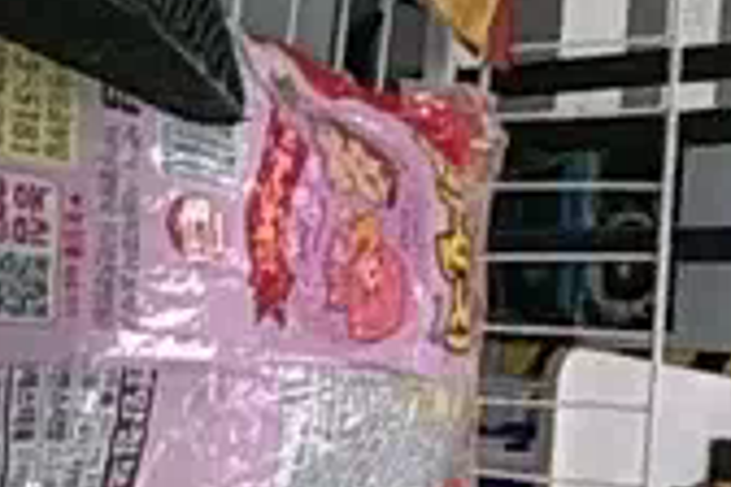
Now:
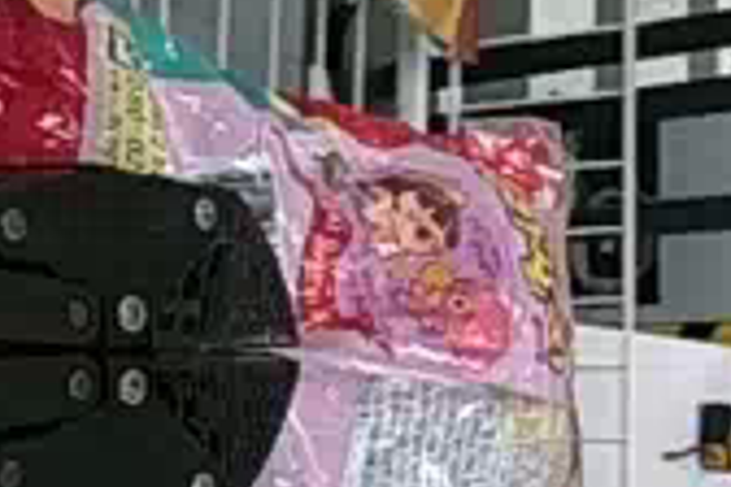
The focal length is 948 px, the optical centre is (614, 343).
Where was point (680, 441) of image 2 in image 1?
[689, 476]
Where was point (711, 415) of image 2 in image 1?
[721, 450]
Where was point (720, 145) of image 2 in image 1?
out of view
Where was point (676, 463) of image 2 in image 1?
out of view
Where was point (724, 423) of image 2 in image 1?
out of view
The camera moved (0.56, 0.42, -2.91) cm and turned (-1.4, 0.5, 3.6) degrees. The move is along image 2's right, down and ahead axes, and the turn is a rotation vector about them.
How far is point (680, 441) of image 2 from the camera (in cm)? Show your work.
Same point in image 1: (689, 476)
Lens distortion: small
With the camera's turn undone = (689, 476) rotated by (1.4, -0.5, -3.6) degrees = (688, 448)
Parallax in x = 688 - 680 = 8 px, too small to triangulate
Depth ≈ 106.0 cm
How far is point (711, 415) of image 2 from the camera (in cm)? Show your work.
Same point in image 1: (721, 450)
Lens distortion: small
With the camera's turn undone = (721, 450) rotated by (1.4, -0.5, -3.6) degrees = (718, 420)
Parallax in x = 718 - 711 = 7 px, too small to triangulate
Depth ≈ 111.2 cm
